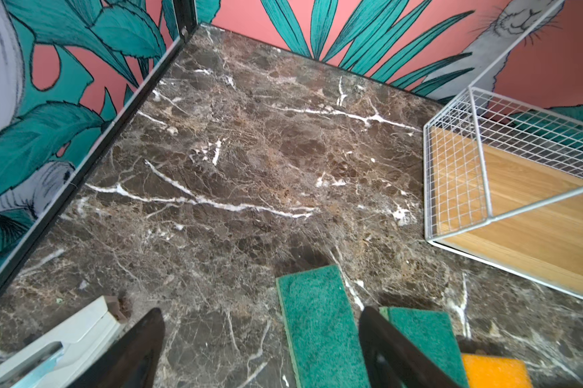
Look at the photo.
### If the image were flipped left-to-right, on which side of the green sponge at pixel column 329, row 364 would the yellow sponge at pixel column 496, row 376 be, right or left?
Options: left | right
left

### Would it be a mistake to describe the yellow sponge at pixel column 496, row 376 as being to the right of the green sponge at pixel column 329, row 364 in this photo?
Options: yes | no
no

